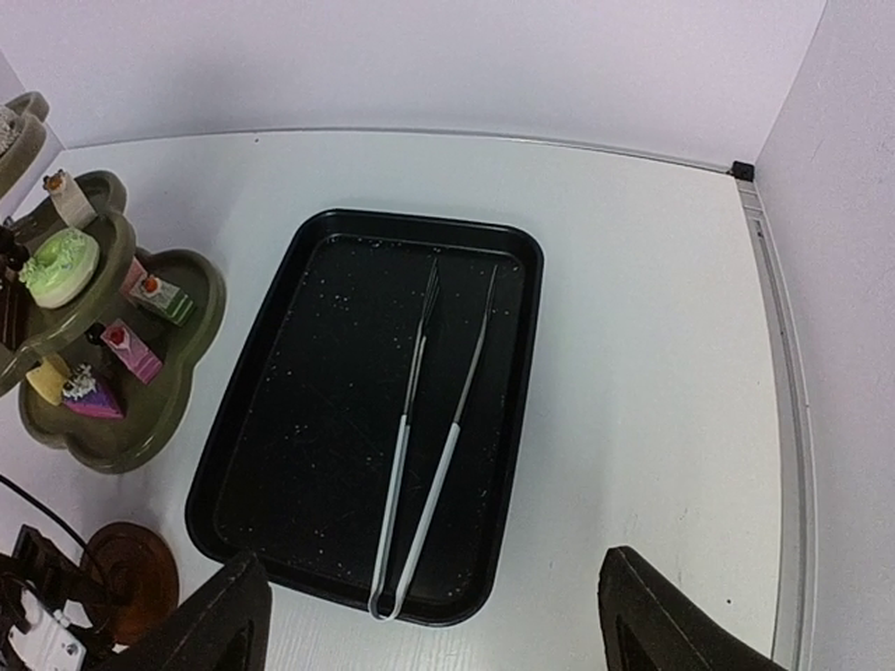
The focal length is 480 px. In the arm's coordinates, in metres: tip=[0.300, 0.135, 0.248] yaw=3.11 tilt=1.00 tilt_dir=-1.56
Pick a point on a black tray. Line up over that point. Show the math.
Black tray: at (290, 485)
Spot straight below the gripper: (462, 591)
Gap right in the picture ~ -0.133 m
Gap up in the picture ~ 0.081 m
Picture right, in the arm's axes = (cos(yaw), sin(yaw)) = (cos(3.11), sin(3.11)) = (-1.000, 0.032)
Picture up, in the arm's axes = (-sin(yaw), cos(yaw)) = (-0.032, -1.000)
Move = gap right * picture right + gap up * picture up = -0.133 * (-1.000, 0.032) + 0.081 * (-0.032, -1.000) = (0.130, -0.085) m
Goal = tip + move = (0.300, 0.135) + (0.130, -0.085) = (0.430, 0.050) m
Distance to move = sqrt(0.130**2 + (-0.085)**2) = 0.155 m
Lined up before moving (within 0.02 m)? 0.155 >= 0.02, so no
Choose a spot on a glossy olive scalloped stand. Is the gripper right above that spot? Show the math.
Glossy olive scalloped stand: at (109, 446)
Spot straight below the gripper: (462, 591)
Gap right in the picture ~ -0.323 m
Gap up in the picture ~ 0.105 m
Picture right, in the arm's axes = (cos(yaw), sin(yaw)) = (cos(3.11), sin(3.11)) = (-1.000, 0.032)
Picture up, in the arm's axes = (-sin(yaw), cos(yaw)) = (-0.032, -1.000)
Move = gap right * picture right + gap up * picture up = -0.323 * (-1.000, 0.032) + 0.105 * (-0.032, -1.000) = (0.320, -0.115) m
Goal = tip + move = (0.300, 0.135) + (0.320, -0.115) = (0.620, 0.020) m
Distance to move = sqrt(0.320**2 + (-0.115)**2) = 0.340 m
Lined up (within 0.02 m)? 0.340 >= 0.02, so no
